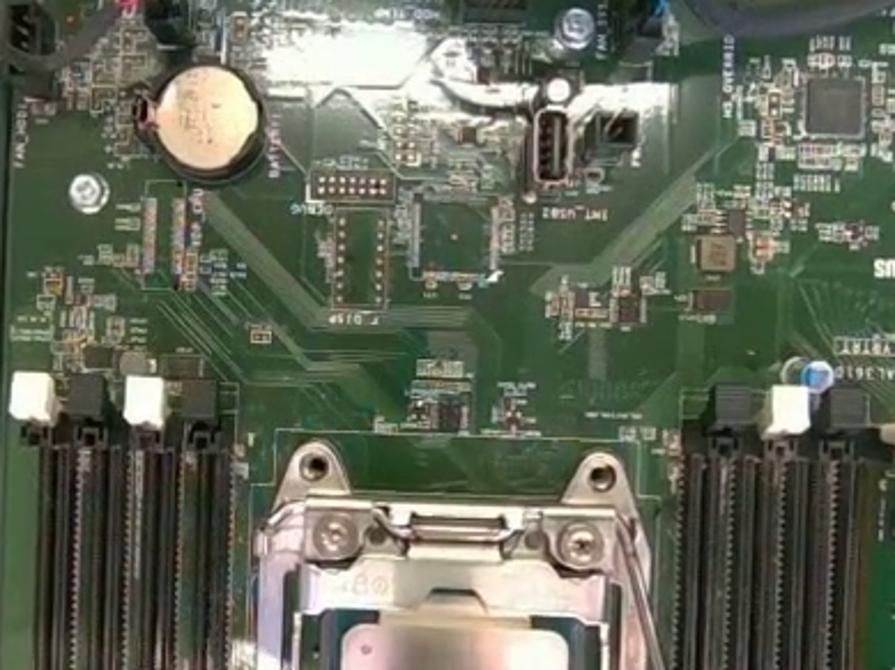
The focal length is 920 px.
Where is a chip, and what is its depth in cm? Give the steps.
Location: (834, 97)
Opposite edges: (804, 107), (863, 107)
Apparent span = 863 - 804 = 59 px
Real span ~ 1.2 cm
Distance = focal length * real span / apparent span = 920 * 1.2 / 59 = 18.7 cm
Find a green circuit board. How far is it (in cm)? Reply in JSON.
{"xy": [412, 305], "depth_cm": 17.9}
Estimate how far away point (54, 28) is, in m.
0.178
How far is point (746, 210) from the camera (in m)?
0.178
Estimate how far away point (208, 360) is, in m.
0.179
